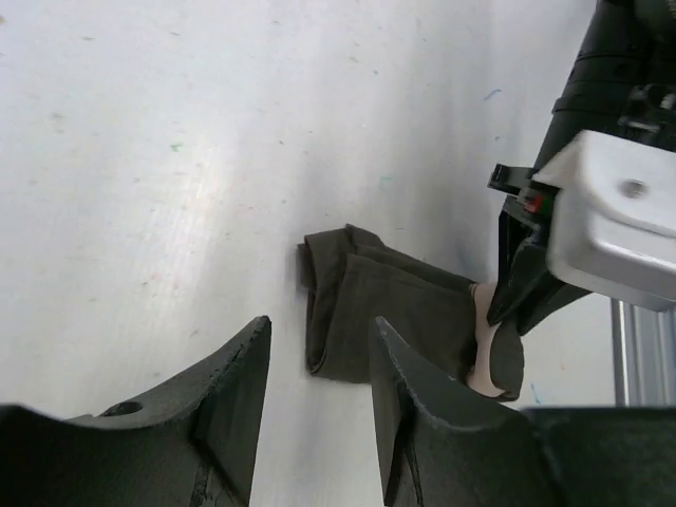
### What's the depth to point 270,464, in inches? Just the number.
9.4

### What's the depth to point 506,434, in inches? Just the number.
1.5

### What's the depth to point 6,390, in inches? Just the number.
8.1

### What's the depth to point 539,219, in inches? Just the number.
7.6

